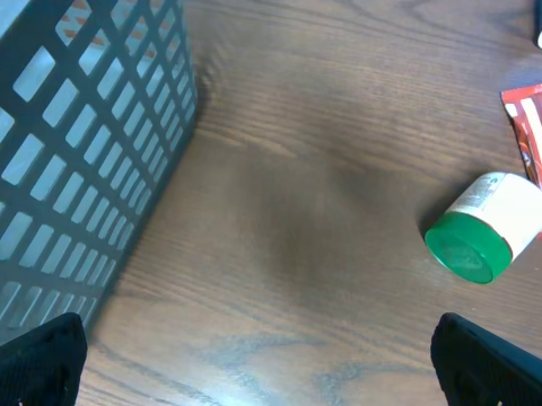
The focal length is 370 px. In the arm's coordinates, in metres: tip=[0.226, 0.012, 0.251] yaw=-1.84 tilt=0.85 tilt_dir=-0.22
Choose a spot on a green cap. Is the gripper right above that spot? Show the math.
Green cap: at (464, 243)
Going straight down, the gripper lands at: (270, 348)
Error right in the picture ≈ 0.162 m
Error up in the picture ≈ 0.081 m
Picture right, in the arm's axes = (cos(yaw), sin(yaw)) = (cos(-1.84), sin(-1.84)) = (-0.266, -0.964)
Picture up, in the arm's axes = (-sin(yaw), cos(yaw)) = (0.964, -0.266)
Move = error right * picture right + error up * picture up = 0.162 * (-0.266, -0.964) + 0.081 * (0.964, -0.266) = (0.035, -0.178) m
New position = tip + move = (0.226, 0.012) + (0.035, -0.178) = (0.261, -0.166) m
Distance to move = sqrt(0.035^2 + (-0.178)^2) = 0.181 m
Lined up (within 0.02 m)? 0.181 >= 0.02, so no
